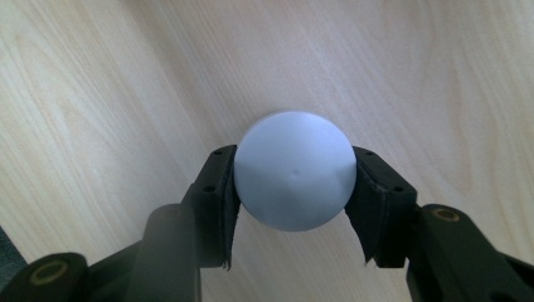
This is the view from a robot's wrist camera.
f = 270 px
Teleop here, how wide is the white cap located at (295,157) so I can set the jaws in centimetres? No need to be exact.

Roughly 4 cm

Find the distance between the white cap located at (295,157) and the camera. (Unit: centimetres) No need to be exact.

Roughly 8 cm

